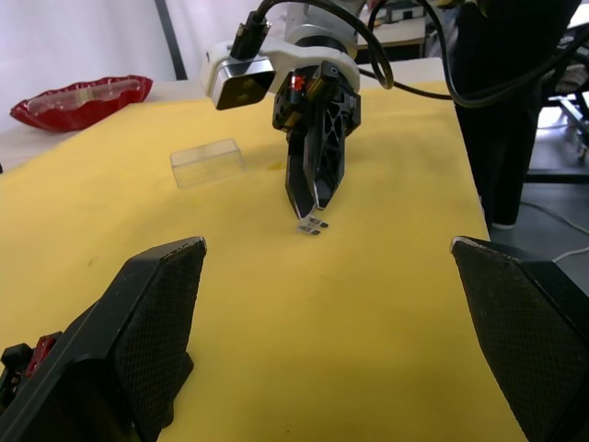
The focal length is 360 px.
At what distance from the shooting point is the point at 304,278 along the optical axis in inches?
8.19

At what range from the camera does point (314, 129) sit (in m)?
0.253

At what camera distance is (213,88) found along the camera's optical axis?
0.251m

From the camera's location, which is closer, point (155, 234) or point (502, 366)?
point (502, 366)

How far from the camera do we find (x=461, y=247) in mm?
98

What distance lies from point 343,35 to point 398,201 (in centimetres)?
13.3

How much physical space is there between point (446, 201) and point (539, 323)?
7.92 inches

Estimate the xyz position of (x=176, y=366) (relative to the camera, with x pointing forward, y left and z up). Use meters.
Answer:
(0.076, 0.025, -0.031)

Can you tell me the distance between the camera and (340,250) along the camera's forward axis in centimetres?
22.4

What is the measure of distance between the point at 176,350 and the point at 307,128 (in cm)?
22.1

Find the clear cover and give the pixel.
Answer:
(208,162)

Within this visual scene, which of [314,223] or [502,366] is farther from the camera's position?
[314,223]

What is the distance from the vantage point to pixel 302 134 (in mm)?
290

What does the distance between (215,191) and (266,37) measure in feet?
0.427

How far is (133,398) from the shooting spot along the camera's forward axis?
0.060m

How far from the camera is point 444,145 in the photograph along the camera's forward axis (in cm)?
33.6

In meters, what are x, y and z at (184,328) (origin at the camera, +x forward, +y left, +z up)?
(0.083, 0.025, -0.025)

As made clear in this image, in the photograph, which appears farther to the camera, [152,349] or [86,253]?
[86,253]
